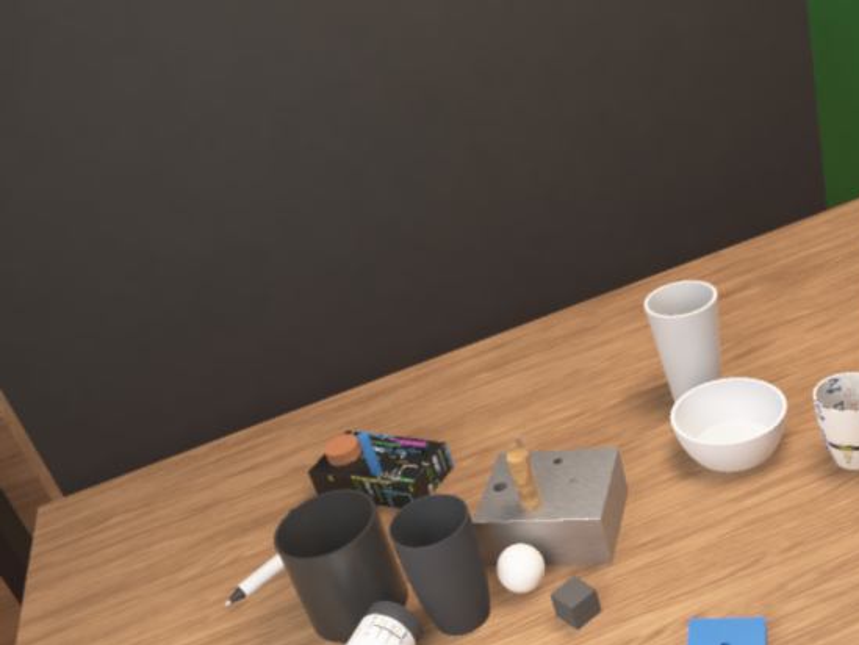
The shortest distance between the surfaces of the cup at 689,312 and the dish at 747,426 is 1.4 centimeters.
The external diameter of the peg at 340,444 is 3.5 centimeters.
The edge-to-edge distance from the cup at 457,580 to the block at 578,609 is 5.3 centimeters.
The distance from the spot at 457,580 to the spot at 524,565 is 6.6 centimeters.
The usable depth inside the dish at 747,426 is 3.9 centimeters.
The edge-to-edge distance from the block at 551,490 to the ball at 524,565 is 0.5 centimeters.
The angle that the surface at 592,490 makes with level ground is 0 degrees.
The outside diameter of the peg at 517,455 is 1.8 centimeters.
